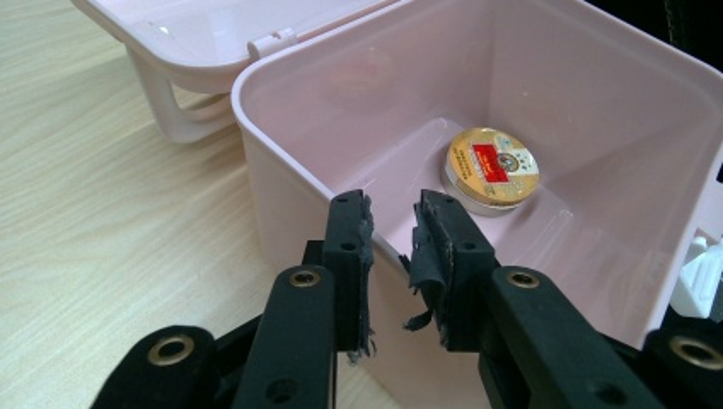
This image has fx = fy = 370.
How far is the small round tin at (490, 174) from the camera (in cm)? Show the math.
Physical size ≈ 6.7 cm
Opposite edges: (454, 138), (519, 203)
Size in the image = √((519 - 454)² + (203 - 138)²) = 92 px
Distance from the camera = focal length · physical size / size in the image = 370 · 6.7 / 92 = 26.9 cm
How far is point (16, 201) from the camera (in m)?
0.229
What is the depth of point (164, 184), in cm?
25.2
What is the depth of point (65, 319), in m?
0.197
